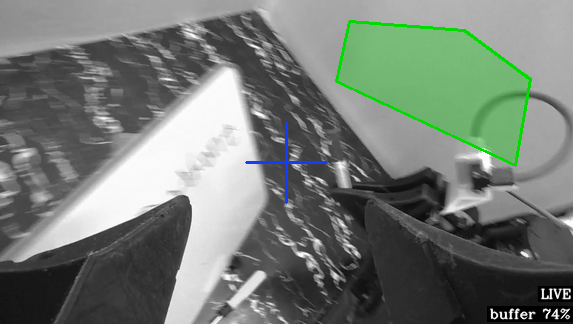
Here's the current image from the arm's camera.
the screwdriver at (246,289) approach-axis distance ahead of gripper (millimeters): 73
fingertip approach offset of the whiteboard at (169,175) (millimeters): 113
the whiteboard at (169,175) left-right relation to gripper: left
